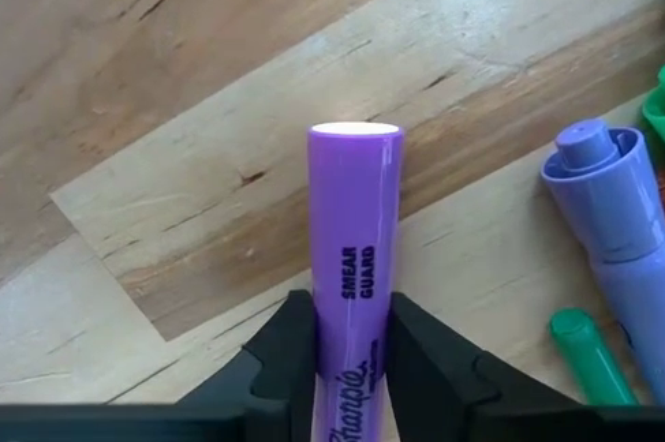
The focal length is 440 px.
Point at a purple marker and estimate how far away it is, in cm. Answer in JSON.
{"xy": [355, 148], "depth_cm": 7.6}
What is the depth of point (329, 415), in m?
0.094
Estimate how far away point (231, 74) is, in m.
0.086
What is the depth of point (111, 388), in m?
0.114
